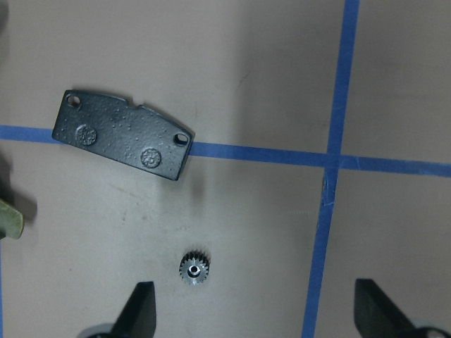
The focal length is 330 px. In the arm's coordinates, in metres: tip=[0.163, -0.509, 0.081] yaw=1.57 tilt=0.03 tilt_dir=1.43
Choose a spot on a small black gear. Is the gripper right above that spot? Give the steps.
Small black gear: at (194, 264)
Going straight down, the gripper lands at: (241, 233)
Error right in the picture ≈ -0.035 m
Error up in the picture ≈ -0.020 m
Picture right, in the arm's axes = (cos(yaw), sin(yaw)) = (cos(1.57), sin(1.57)) = (0.001, 1.000)
Picture up, in the arm's axes = (-sin(yaw), cos(yaw)) = (-1.000, 0.001)
Move = error right × picture right + error up × picture up = -0.035 × (0.001, 1.000) + (-0.020) × (-1.000, 0.001) = (0.020, -0.035) m
New position = tip + move = (0.163, -0.509) + (0.020, -0.035) = (0.183, -0.544) m
Distance to move = √(0.020² + (-0.035)²) = 0.040 m
Lined up (within 0.02 m)? 0.040 ≥ 0.02, so no
